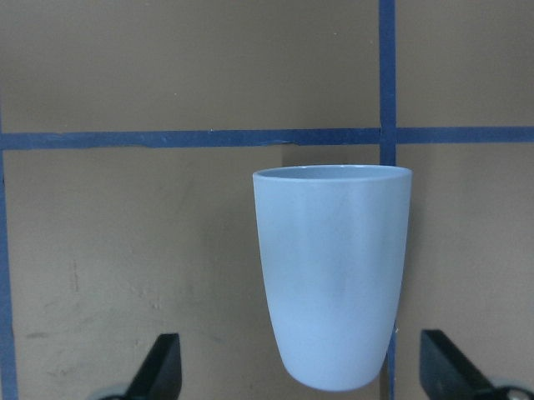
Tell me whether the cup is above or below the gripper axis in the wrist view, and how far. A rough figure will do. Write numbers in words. up: one inch
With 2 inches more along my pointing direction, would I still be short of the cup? no
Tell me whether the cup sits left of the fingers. no
